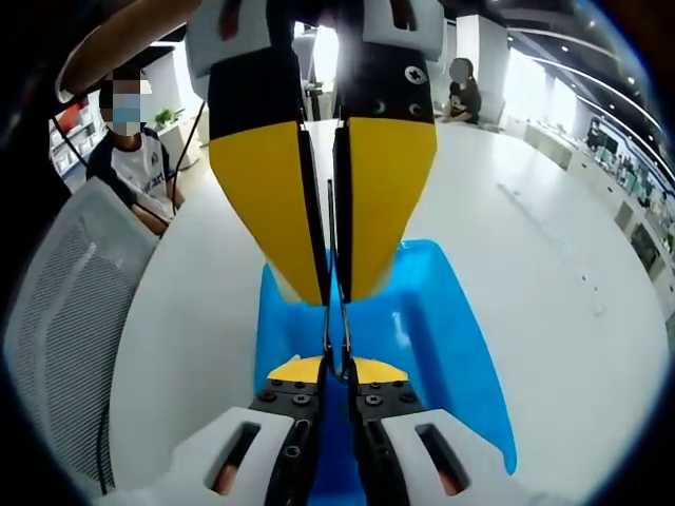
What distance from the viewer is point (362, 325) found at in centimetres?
16.2

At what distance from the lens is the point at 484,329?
0.15m

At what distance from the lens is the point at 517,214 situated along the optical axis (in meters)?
0.26

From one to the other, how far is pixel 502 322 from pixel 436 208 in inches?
6.56

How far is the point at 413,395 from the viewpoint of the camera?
0.07 metres

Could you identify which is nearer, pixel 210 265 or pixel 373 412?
pixel 373 412

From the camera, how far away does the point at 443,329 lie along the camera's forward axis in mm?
133

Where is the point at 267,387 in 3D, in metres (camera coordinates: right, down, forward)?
(-0.028, 0.050, 0.073)

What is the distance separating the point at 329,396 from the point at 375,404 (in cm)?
7.6

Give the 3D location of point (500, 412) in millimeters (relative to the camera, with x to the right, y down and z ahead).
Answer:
(80, 78, 69)

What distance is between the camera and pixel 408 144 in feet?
0.14

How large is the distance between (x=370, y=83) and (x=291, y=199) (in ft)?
0.11

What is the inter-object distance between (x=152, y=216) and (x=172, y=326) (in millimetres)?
571

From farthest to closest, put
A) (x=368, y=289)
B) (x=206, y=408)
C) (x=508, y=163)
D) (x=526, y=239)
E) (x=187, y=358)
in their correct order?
(x=508, y=163)
(x=526, y=239)
(x=187, y=358)
(x=206, y=408)
(x=368, y=289)

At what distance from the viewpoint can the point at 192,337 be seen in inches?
6.14

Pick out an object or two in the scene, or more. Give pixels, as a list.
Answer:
- slim metal tweezers (347,329)

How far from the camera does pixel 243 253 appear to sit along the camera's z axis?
0.22 m

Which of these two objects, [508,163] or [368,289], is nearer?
[368,289]
